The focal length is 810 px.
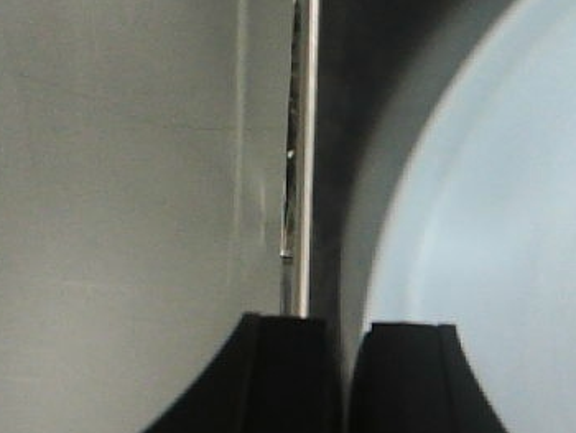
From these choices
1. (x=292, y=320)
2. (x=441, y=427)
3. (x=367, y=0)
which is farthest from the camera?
(x=367, y=0)

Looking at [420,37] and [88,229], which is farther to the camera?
[88,229]

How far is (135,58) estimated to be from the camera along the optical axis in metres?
0.91

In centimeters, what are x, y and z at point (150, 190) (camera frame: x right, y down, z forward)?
(-15.4, -3.0, 91.5)

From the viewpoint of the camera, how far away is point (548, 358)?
161 millimetres

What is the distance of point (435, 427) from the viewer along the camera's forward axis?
0.09 meters

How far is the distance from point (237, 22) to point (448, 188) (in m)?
0.76

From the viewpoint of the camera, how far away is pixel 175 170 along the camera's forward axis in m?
0.91

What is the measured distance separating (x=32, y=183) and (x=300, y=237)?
32.21 inches

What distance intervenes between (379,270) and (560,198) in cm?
3.9

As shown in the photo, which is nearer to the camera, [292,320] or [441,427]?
[441,427]

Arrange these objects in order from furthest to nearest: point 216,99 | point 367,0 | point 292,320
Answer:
point 216,99, point 367,0, point 292,320

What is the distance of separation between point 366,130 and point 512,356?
0.05 meters

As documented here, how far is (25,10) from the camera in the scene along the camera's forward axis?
0.90 m

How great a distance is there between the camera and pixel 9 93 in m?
0.91

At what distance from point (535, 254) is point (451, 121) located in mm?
33

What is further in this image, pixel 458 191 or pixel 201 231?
pixel 201 231

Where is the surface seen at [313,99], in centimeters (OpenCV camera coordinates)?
(0.5, -2.3, 15.8)

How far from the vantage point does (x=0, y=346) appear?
3.100 ft

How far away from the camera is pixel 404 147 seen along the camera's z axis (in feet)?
0.52

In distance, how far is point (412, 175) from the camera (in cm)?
15.2

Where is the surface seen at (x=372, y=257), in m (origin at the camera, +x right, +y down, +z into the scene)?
(0.017, 0.008, 0.159)
